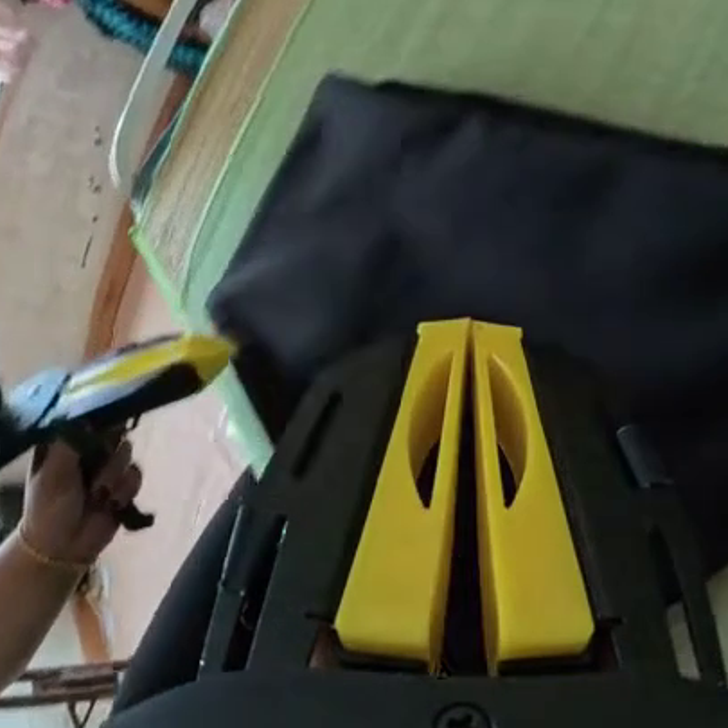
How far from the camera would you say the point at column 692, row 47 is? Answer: about 18.6 cm
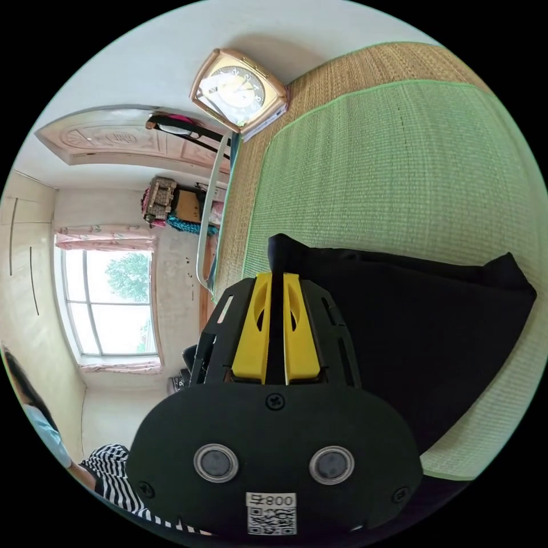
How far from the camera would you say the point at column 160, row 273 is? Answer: about 231.3 cm
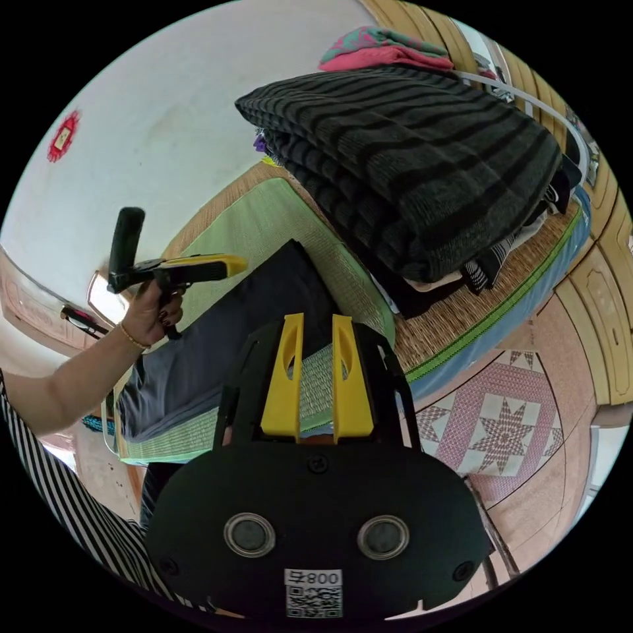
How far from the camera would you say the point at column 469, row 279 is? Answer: about 13.2 cm
